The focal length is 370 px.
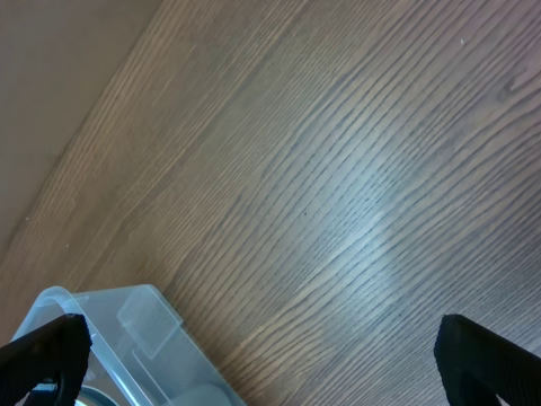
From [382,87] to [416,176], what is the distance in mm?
92

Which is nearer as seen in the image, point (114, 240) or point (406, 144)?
point (406, 144)

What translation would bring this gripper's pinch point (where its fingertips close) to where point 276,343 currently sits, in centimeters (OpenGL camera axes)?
(1.0, -11.7, -29.9)

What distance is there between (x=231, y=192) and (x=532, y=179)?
0.930 feet

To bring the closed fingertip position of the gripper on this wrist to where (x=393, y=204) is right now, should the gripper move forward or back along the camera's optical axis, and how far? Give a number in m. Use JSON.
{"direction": "forward", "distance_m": 0.256}

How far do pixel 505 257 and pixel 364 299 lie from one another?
12.6cm

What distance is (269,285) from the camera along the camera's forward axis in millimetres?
398

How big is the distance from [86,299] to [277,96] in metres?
0.285

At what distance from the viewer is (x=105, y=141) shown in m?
0.490

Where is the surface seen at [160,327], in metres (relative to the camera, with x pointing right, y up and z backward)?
(-0.133, -0.150, -0.436)

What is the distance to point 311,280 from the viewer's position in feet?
1.248

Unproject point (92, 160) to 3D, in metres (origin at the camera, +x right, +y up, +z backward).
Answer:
(-0.247, 0.059, -0.498)

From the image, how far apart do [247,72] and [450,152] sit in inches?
8.92

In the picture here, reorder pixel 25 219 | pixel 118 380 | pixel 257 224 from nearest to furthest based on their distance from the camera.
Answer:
1. pixel 118 380
2. pixel 257 224
3. pixel 25 219

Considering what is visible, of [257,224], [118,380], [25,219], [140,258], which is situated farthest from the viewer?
[25,219]

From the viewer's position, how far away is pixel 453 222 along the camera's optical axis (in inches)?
13.07

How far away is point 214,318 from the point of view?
0.424 m

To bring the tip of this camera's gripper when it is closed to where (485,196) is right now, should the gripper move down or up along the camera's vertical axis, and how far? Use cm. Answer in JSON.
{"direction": "up", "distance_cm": 4.0}

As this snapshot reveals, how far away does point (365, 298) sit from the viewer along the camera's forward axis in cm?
36.0

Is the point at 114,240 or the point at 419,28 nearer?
the point at 419,28

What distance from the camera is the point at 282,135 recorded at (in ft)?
1.291

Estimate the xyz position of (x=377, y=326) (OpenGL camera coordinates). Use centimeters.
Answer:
(10.2, -11.9, -35.6)

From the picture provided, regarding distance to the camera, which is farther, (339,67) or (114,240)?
(114,240)

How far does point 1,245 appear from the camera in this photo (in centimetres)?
57.2

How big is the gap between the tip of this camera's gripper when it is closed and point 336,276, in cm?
28.8

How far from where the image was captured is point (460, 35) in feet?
1.085

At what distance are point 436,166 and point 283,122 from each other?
15.7 centimetres
